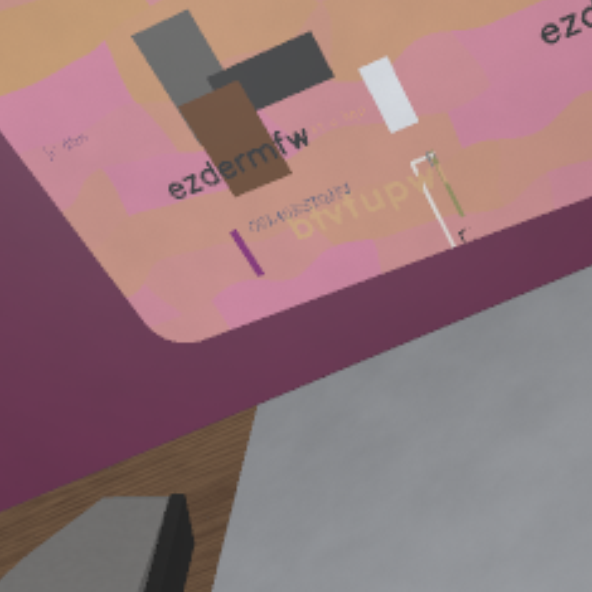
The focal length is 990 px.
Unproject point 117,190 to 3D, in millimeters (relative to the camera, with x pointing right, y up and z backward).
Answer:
(-69, 41, -406)

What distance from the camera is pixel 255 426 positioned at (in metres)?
0.998

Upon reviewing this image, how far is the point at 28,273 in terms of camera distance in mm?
435

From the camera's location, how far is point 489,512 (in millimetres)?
717

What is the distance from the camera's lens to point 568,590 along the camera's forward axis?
621 millimetres

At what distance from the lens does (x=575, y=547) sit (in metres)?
0.644

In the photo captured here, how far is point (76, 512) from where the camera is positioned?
1.451m

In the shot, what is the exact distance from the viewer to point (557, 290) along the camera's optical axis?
88.2 cm

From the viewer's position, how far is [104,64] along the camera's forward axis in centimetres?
37.6

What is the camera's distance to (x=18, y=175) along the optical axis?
0.409 meters
